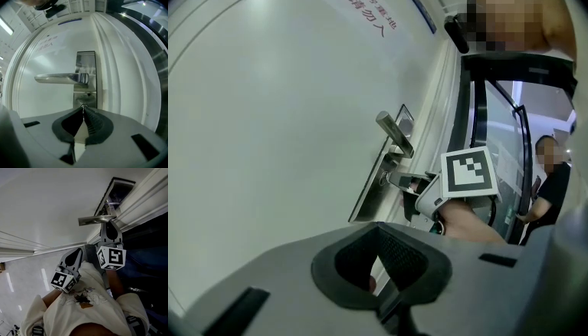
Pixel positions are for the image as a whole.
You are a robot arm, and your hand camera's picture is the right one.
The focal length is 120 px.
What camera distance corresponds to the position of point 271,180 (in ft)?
0.434

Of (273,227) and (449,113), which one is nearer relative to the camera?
(273,227)

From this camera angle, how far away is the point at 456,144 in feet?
1.752

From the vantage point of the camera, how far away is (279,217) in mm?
145

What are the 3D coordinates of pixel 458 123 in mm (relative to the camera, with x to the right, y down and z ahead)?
(455, -253, 561)

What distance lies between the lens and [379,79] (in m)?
0.225

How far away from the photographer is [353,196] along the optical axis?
24.3cm

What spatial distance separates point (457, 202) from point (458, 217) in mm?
22

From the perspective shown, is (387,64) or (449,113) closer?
(387,64)

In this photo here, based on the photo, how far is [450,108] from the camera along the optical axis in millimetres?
411

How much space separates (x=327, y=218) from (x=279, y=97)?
0.226m

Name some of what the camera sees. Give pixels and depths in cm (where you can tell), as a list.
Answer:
- person [553, 171]
- plate [373, 191]: 26.8 cm

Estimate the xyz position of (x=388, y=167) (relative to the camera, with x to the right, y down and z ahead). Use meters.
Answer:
(0.026, -0.003, 0.284)

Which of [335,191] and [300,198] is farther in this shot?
[335,191]

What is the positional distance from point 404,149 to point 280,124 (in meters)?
0.223

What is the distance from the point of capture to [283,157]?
140mm

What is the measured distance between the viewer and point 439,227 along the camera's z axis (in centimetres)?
15.3

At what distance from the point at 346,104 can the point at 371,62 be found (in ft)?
0.407
